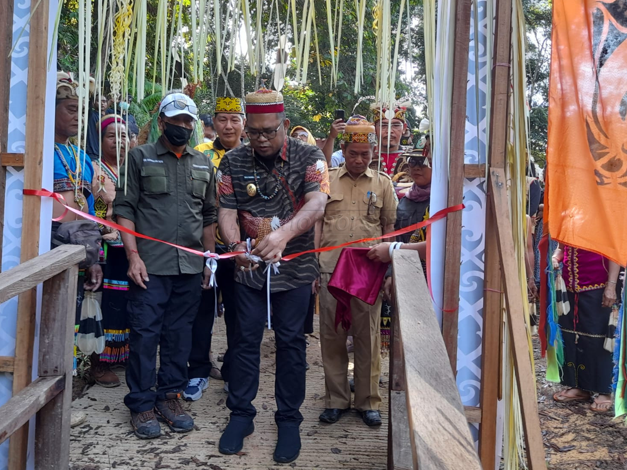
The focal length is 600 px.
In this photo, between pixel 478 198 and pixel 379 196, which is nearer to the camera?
pixel 478 198

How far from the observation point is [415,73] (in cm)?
374

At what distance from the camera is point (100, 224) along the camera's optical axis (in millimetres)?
3674

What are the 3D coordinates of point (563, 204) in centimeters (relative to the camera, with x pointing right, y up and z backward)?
(105, 13, -253)

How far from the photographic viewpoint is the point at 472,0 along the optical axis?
2.69 m

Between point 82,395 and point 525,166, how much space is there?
3.00 m

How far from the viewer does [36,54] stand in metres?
2.72

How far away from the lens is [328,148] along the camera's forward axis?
512cm

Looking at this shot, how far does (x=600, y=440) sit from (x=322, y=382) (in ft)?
6.09

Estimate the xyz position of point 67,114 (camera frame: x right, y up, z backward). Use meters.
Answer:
(-1.42, 0.70, -3.50)

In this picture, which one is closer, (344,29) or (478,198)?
(478,198)

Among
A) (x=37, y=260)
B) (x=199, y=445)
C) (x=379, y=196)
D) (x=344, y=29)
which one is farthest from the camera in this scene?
(x=344, y=29)

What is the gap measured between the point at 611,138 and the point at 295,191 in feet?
5.00

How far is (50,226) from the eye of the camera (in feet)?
9.34

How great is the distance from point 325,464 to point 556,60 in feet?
7.22

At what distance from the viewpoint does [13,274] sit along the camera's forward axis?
229 cm

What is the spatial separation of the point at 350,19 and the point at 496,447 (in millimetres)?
3471

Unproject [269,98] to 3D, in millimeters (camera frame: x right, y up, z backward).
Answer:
(-221, 690, -3045)

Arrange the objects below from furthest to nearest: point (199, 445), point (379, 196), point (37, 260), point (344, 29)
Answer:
1. point (344, 29)
2. point (379, 196)
3. point (199, 445)
4. point (37, 260)

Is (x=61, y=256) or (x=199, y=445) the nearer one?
(x=61, y=256)

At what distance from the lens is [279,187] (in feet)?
10.5

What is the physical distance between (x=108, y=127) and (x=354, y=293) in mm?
2023

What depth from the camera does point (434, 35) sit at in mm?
2694
